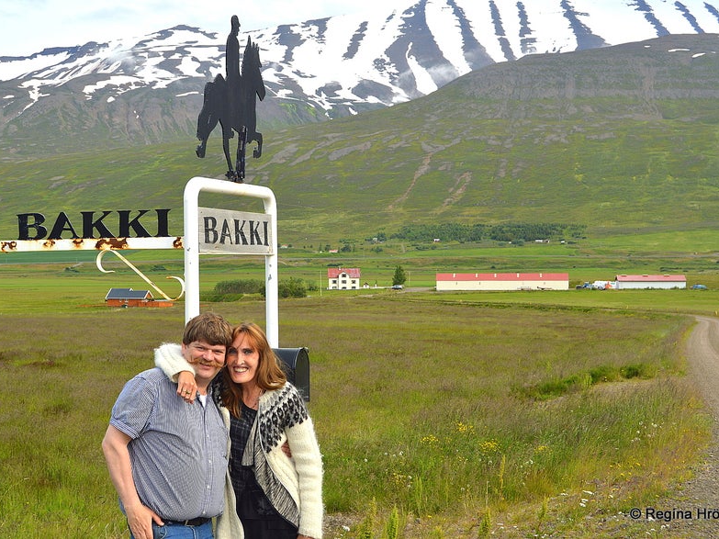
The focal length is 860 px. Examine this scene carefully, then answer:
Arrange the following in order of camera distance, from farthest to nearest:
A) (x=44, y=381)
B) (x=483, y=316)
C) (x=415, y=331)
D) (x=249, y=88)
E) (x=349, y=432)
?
1. (x=483, y=316)
2. (x=415, y=331)
3. (x=44, y=381)
4. (x=349, y=432)
5. (x=249, y=88)

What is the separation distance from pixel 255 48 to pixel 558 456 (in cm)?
583

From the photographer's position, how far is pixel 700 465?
1039 centimetres

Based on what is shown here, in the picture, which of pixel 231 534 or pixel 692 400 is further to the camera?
pixel 692 400

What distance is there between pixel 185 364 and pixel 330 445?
6719 mm

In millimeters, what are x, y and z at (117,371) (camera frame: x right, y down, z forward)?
(-6403, 2692, 22535)

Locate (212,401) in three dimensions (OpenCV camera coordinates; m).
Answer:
(-0.80, 0.72, 4.67)

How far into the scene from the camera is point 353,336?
38.0 meters

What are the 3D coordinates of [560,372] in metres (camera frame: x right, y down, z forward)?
(5.16, 2.64, 22.03)

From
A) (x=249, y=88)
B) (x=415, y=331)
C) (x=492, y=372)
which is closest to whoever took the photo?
(x=249, y=88)

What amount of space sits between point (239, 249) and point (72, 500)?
3.89 m

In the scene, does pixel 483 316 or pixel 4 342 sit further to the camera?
pixel 483 316

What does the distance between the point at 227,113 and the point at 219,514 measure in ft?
11.3

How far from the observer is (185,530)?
4544 mm

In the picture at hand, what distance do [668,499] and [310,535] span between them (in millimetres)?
4958

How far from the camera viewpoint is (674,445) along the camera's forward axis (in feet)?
35.7

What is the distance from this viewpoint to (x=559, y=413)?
1279cm

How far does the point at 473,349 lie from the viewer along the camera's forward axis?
31724 millimetres

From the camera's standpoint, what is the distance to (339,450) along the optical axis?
34.3 ft

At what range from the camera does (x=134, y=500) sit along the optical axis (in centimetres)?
439

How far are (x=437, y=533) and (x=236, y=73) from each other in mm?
4207

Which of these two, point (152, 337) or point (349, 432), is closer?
point (349, 432)

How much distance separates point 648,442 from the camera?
11.0 m
